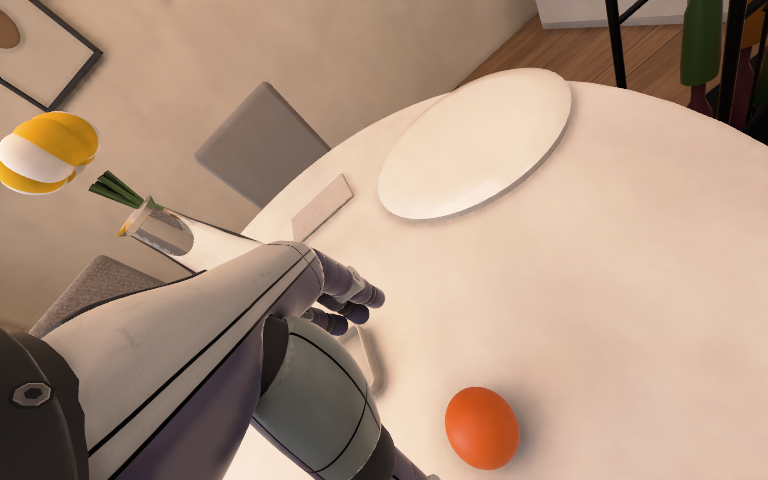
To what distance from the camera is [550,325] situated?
27.1 cm

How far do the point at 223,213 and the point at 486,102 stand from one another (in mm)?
2243

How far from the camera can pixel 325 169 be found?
83.6cm

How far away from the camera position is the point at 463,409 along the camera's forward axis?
0.732ft

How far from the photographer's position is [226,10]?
165.5cm

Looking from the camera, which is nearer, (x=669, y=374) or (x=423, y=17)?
(x=669, y=374)

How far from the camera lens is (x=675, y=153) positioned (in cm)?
29.0

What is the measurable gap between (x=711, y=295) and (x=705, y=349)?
42 millimetres

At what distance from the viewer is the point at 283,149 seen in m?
1.395

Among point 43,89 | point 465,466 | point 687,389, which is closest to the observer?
point 687,389

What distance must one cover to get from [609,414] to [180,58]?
231.7cm

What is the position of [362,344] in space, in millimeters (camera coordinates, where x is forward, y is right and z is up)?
(362, -26, -128)

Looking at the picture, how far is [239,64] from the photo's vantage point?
1.801 m

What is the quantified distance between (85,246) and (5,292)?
0.651 meters

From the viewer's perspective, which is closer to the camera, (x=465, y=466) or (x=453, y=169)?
(x=465, y=466)

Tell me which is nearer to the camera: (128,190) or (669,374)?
(669,374)

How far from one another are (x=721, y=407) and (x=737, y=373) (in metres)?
0.025

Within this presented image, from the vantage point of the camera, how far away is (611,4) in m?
0.745

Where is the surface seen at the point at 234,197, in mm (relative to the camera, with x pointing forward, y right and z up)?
(2216, -1119, 318)

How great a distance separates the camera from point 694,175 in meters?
0.269

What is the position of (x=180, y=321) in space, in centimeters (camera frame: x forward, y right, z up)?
(5.8, -4.0, -1.6)

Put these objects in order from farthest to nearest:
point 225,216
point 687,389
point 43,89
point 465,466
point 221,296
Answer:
1. point 225,216
2. point 43,89
3. point 465,466
4. point 687,389
5. point 221,296

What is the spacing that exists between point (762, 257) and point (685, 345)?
8.5cm
